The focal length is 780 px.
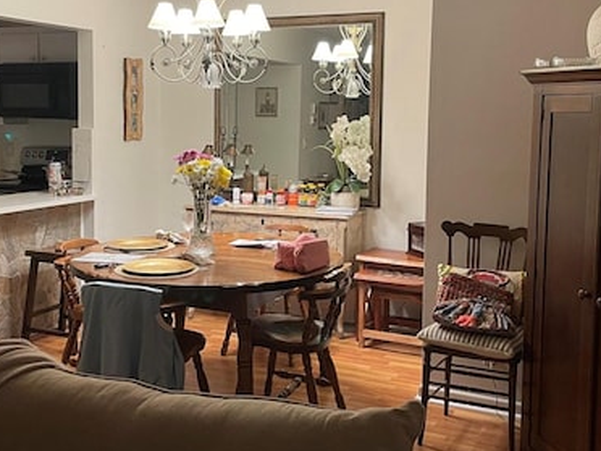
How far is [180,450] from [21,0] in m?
3.84

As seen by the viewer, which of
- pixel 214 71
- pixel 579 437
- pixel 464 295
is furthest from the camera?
pixel 214 71

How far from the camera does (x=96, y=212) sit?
218 inches

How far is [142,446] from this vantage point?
157cm

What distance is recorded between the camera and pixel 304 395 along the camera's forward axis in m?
4.32

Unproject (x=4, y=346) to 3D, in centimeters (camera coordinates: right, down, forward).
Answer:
(-71, 29, 185)

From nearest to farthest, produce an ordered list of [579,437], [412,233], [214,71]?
[579,437] → [214,71] → [412,233]

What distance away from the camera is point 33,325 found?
5237 millimetres

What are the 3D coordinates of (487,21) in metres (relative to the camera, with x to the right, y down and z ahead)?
(0.93, -1.02, 3.88)

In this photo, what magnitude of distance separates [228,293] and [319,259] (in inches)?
20.8

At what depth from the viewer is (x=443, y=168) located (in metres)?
4.07

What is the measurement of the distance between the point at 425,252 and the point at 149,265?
57.3 inches

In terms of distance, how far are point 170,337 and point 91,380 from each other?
5.17 ft

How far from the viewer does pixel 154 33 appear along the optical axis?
598 centimetres

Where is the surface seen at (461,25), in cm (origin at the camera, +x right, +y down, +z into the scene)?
(82, -102, 393)

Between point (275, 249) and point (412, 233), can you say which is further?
point (412, 233)

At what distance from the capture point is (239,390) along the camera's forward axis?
3622 mm

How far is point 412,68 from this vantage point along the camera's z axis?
17.7ft

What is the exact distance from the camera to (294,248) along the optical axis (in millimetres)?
3723

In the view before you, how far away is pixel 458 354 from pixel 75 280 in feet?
8.12

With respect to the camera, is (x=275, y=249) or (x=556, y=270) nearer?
(x=556, y=270)

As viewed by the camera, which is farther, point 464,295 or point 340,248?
point 340,248

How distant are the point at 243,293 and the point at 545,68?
160 centimetres
